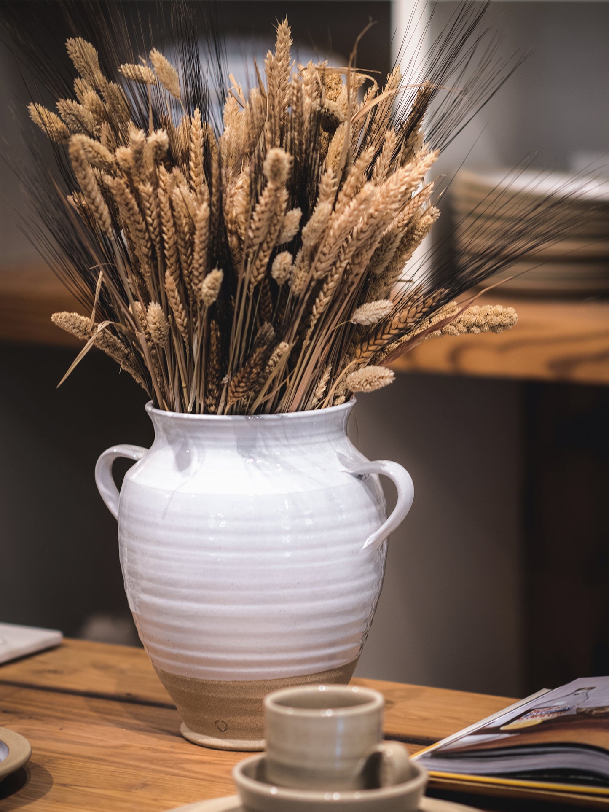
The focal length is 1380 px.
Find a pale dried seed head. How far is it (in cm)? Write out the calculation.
Position in the image: (89, 186)
Edges: (71, 140), (110, 236)
Apparent size = sqrt((110 - 71)^2 + (236 - 140)^2) = 104 px
True size: about 7.5 cm
Distance from the camera = focal length * true size / apparent size = 1380 * 7.5 / 104 = 99.5 cm
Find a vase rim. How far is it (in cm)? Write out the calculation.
Position in the image: (250, 417)
Edges: (149, 415), (354, 405)
Apparent size = sqrt((354 - 149)^2 + (415 - 405)^2) = 205 px
True size: about 15.8 cm
Distance from the camera = focal length * true size / apparent size = 1380 * 15.8 / 205 = 106.4 cm
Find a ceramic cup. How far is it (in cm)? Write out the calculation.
Position in the image: (330, 740)
Edges: (265, 723), (409, 760)
Apparent size = sqrt((409 - 265)^2 + (760 - 723)^2) = 149 px
True size: about 8.7 cm
Distance from the camera = focal length * true size / apparent size = 1380 * 8.7 / 149 = 80.6 cm
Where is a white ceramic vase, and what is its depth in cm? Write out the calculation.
Position in the image: (251, 557)
Edges: (221, 747), (273, 416)
Apparent size = sqrt((273 - 221)^2 + (747 - 416)^2) = 335 px
True size: about 25.7 cm
Distance from the camera = focal length * true size / apparent size = 1380 * 25.7 / 335 = 105.9 cm
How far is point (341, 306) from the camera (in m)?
1.068
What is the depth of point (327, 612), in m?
1.058
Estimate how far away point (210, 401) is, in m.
1.064
